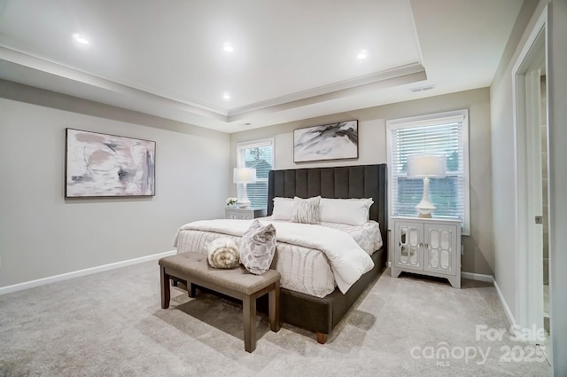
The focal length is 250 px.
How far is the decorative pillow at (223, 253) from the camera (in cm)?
220.7
